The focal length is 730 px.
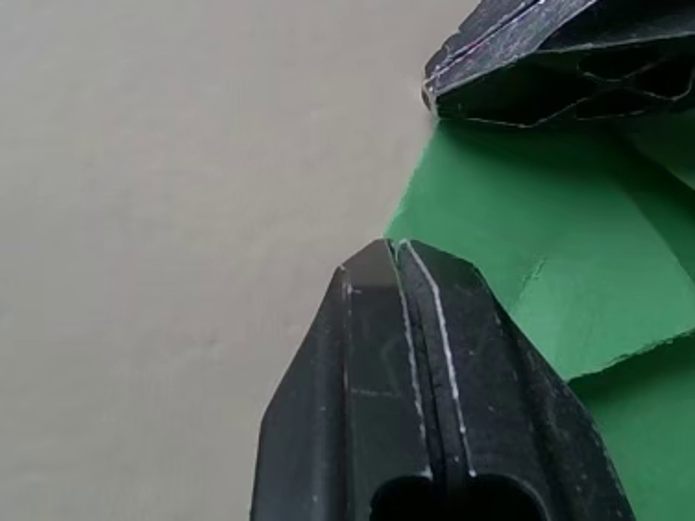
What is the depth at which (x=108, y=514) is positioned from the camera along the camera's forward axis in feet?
0.269

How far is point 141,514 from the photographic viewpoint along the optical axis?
8.2cm

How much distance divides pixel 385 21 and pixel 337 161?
0.103ft

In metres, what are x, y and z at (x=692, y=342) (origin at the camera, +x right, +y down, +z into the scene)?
(0.049, 0.012, 0.104)

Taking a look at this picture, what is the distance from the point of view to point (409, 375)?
6.8 centimetres

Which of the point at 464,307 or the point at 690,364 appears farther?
the point at 690,364

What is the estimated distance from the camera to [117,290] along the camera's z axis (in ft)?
0.306

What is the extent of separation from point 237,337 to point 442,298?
30 mm

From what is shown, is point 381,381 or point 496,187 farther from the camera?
point 496,187

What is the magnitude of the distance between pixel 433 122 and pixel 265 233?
0.034 meters

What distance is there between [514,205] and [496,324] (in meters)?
0.043

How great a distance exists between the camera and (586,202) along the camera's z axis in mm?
114

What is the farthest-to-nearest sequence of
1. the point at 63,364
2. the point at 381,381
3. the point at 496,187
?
the point at 496,187 > the point at 63,364 > the point at 381,381

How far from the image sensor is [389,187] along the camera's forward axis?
0.355 feet

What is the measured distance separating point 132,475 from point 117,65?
6.1 centimetres

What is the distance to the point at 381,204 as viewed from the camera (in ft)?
0.350

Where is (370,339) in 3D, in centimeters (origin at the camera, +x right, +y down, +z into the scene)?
(0.2, 0.8, 7.1)

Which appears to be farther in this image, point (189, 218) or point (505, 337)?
point (189, 218)

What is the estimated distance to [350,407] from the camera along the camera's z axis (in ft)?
0.212

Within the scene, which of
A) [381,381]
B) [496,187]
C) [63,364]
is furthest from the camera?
[496,187]

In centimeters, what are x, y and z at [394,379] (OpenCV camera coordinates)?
(0.4, 1.1, 6.7)

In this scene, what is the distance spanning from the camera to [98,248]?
0.095 m
